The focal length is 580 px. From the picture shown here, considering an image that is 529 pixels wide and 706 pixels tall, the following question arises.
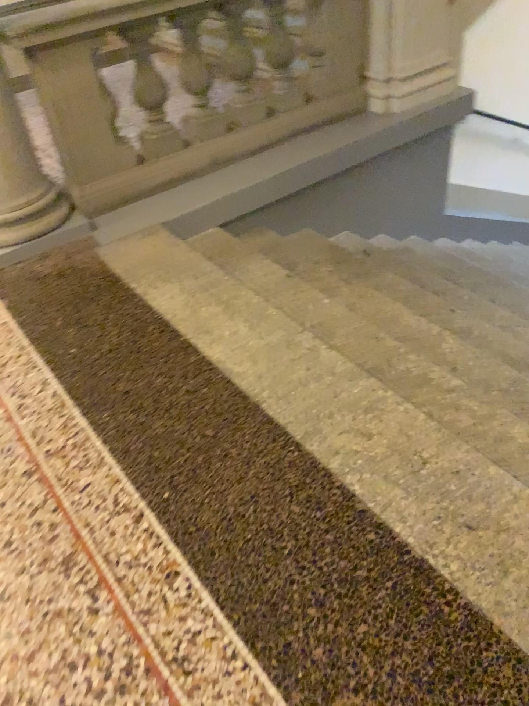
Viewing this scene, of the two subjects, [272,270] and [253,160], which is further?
[253,160]

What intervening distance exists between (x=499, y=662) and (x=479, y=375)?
1.18 meters

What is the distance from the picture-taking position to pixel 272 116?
3430mm

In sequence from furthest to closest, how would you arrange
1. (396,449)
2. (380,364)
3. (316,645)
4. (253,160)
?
(253,160) → (380,364) → (396,449) → (316,645)

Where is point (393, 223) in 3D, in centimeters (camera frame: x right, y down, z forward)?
(92, -86, 411)

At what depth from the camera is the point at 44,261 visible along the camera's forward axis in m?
2.69

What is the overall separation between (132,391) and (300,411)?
576mm

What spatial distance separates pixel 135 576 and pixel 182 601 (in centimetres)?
14

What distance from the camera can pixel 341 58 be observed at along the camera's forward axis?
139 inches

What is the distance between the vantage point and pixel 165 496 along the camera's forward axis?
5.33 ft

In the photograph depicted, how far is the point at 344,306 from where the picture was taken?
8.45 feet

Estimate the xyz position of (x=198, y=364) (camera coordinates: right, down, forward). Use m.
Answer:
(-0.23, 0.06, 2.04)

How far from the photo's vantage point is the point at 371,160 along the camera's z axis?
12.1ft

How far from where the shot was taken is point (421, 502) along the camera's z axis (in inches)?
60.2

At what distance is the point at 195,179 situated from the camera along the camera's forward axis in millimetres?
3197

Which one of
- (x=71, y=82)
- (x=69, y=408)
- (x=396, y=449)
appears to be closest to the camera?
(x=396, y=449)

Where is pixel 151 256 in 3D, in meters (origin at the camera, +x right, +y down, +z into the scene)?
(-0.51, -0.40, 2.64)

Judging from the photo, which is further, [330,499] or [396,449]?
[396,449]

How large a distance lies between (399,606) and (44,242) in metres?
2.22

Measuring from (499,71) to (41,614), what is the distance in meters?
4.34

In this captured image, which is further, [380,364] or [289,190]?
[289,190]

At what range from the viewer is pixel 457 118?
3883 millimetres

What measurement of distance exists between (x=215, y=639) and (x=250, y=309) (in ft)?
4.03
